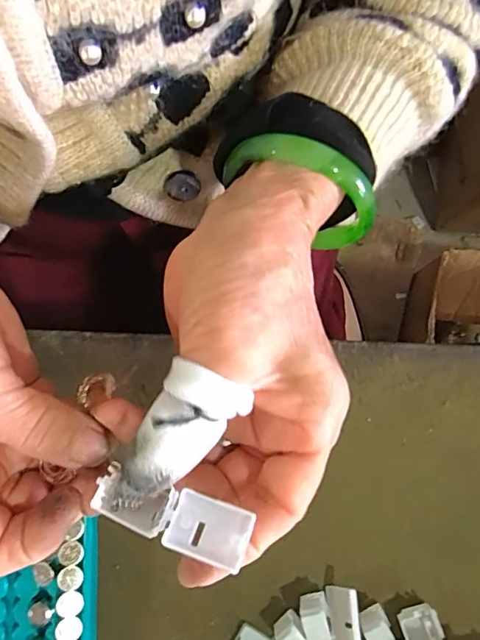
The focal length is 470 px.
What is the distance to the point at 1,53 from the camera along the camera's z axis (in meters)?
0.15

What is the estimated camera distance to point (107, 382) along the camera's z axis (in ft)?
0.64

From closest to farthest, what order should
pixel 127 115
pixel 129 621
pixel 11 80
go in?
1. pixel 11 80
2. pixel 127 115
3. pixel 129 621

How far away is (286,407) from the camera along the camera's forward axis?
16.4 centimetres

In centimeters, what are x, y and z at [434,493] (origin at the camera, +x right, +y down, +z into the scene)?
(10.5, 9.4, 25.3)

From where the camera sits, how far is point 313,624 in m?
0.23

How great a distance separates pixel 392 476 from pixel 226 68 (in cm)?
23.0

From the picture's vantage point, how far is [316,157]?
0.20 metres

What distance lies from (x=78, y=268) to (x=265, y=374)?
0.23 meters

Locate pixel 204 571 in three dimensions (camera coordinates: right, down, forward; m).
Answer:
(-0.012, 0.084, 0.157)

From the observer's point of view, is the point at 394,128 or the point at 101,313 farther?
the point at 101,313

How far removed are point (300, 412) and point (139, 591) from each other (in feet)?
0.52

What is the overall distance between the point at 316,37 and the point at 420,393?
194 millimetres

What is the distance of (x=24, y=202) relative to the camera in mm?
218

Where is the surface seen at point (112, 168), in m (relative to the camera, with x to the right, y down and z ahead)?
(-0.063, -0.075, 0.233)

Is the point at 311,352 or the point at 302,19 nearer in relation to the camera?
the point at 311,352

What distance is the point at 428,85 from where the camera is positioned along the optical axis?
0.23 metres

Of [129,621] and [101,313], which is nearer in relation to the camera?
[129,621]

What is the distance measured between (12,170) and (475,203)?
833 mm

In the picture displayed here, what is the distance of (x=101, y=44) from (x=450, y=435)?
0.25 metres

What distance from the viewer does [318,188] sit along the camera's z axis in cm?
19.1

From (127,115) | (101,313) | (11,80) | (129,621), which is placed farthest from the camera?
(101,313)

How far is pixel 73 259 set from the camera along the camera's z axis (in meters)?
0.34
